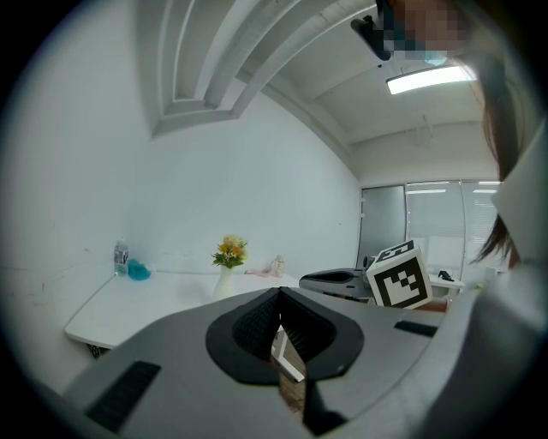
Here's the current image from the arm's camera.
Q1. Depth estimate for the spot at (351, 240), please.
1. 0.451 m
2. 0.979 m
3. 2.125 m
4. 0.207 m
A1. 3

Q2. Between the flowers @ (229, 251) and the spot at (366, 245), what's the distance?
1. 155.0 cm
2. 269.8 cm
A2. 2

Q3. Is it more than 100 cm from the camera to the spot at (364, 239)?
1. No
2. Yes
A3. 2

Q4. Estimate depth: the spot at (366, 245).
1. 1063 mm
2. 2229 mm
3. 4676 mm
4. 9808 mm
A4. 2

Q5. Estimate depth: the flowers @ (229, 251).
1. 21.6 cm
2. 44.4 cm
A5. 2

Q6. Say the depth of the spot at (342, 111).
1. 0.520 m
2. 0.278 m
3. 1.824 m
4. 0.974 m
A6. 3

